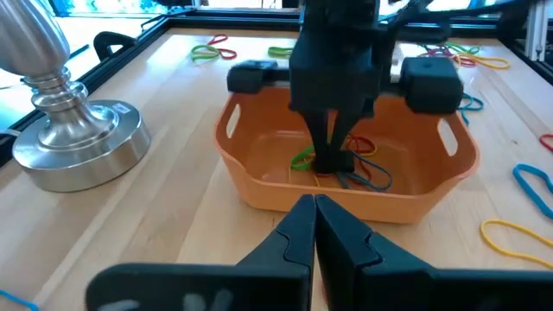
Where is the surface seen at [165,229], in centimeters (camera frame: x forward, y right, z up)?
(25.0, -10.2, -6.4)

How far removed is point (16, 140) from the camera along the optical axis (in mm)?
291

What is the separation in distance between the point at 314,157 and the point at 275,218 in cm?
8.6

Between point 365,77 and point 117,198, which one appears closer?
point 365,77

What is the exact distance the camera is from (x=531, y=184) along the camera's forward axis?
0.280m

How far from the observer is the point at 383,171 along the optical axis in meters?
0.295

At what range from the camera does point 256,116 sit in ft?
1.046

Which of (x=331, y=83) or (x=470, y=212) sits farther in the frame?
(x=470, y=212)

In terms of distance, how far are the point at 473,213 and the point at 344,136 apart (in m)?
0.141

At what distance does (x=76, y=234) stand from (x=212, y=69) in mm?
329

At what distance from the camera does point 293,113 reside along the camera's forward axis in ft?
1.082

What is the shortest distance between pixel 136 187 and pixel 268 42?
1.331ft

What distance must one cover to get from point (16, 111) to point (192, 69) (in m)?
0.247

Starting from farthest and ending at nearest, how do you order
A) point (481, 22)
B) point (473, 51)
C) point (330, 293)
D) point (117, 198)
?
1. point (481, 22)
2. point (473, 51)
3. point (117, 198)
4. point (330, 293)

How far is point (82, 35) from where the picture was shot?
0.610 meters

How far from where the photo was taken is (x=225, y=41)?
573 mm

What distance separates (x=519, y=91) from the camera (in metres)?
0.416

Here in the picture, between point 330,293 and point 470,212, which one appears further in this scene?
point 470,212

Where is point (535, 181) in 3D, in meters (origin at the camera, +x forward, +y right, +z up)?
(0.283, 0.262, -0.024)

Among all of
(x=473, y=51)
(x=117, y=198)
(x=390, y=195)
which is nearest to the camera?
(x=390, y=195)

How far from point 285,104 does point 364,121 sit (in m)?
0.093

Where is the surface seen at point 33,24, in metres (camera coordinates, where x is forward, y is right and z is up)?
(0.224, -0.199, 0.108)

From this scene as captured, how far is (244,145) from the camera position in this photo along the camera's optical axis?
0.989 feet
